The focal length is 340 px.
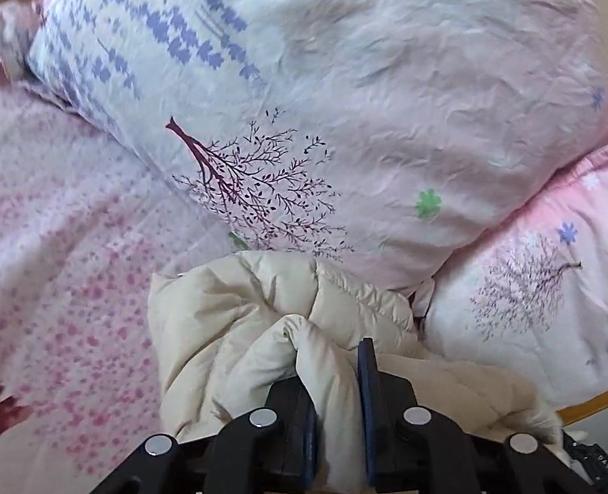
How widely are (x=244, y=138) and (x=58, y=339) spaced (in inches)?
5.77

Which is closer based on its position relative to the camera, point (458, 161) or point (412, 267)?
point (458, 161)

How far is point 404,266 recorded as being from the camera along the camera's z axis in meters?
0.268

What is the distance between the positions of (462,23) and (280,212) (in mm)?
169

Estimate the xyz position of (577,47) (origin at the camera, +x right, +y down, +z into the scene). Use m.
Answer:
(0.204, -0.163, 0.168)

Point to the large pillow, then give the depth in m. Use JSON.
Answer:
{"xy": [346, 69], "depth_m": 0.177}

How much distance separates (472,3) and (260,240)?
0.686ft

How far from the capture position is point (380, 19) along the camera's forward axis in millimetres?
161

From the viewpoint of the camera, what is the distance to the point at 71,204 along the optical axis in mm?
168

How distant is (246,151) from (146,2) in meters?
0.116

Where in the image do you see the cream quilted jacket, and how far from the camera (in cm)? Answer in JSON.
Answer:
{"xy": [235, 326], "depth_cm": 14.8}

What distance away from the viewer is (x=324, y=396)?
3.32 inches

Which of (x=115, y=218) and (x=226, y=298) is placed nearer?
(x=226, y=298)

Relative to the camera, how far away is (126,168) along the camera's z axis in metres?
0.208

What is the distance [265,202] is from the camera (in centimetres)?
21.3

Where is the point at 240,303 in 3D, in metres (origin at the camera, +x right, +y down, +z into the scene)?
(-0.031, 0.027, 0.162)

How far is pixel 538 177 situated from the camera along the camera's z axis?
0.257m

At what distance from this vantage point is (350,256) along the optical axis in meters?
0.241

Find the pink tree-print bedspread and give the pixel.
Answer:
(11, 248)
